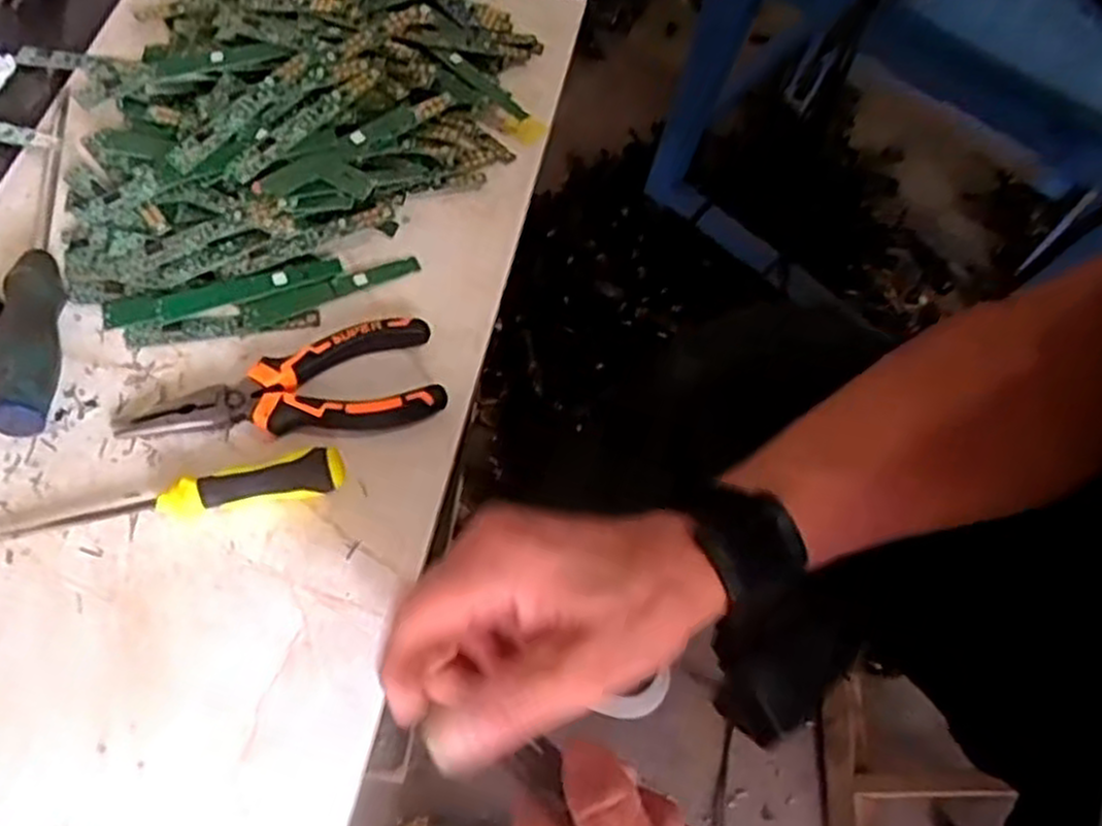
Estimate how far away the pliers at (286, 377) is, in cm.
41.1
